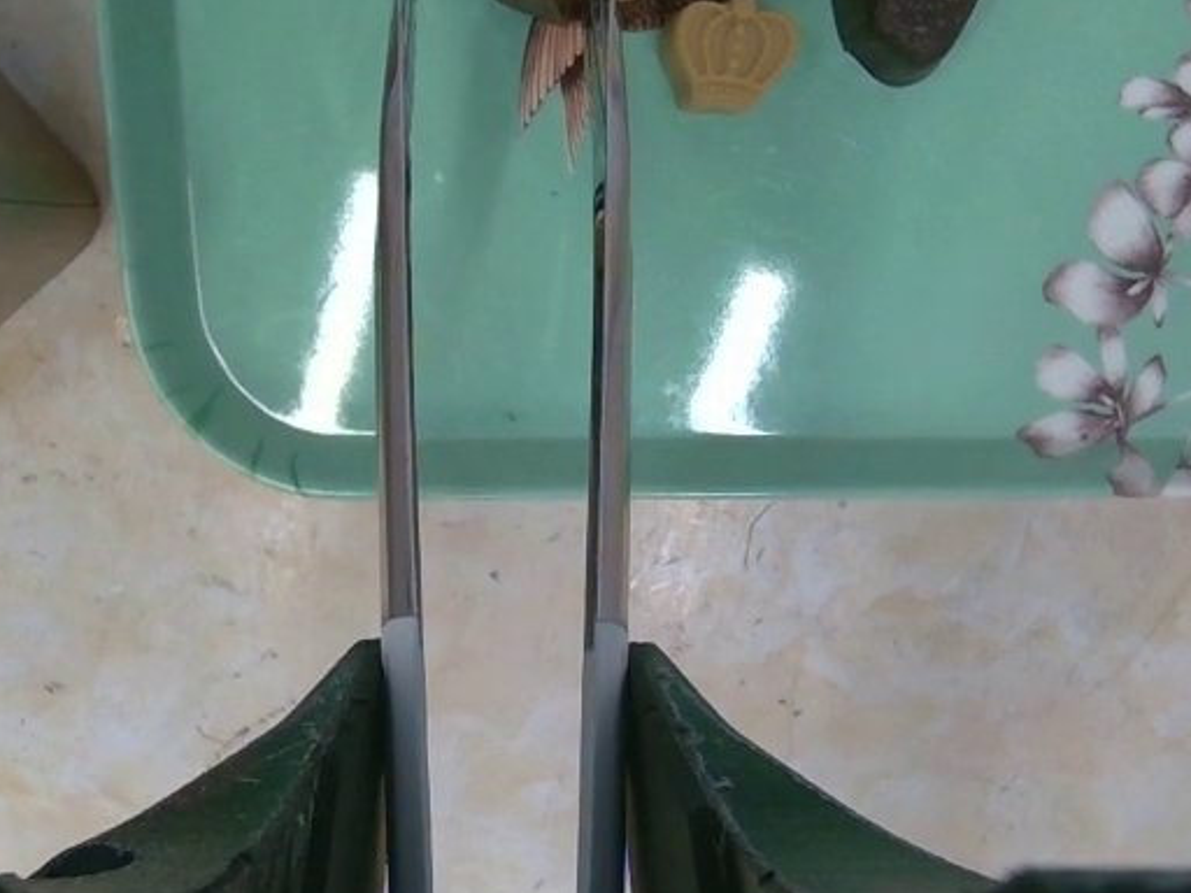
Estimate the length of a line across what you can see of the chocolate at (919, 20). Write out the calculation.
Actual span ≈ 2.7 cm
Edge pixels: (836, 20), (966, 20)
Apparent span = 966 - 836 = 130 px
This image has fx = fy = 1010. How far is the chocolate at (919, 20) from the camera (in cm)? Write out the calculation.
Distance = focal length · actual span / apparent span = 1010 · 2.7 / 130 = 21.0 cm
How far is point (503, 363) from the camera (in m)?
0.24
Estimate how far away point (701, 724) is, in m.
0.11
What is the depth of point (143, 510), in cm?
25.2
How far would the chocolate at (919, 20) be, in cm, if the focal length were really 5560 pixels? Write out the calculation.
Distance = focal length · actual span / apparent span = 5560 · 2.7 / 130 = 115.5 cm
